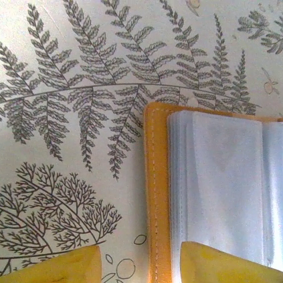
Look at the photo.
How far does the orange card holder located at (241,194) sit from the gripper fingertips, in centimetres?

7.0 centimeters

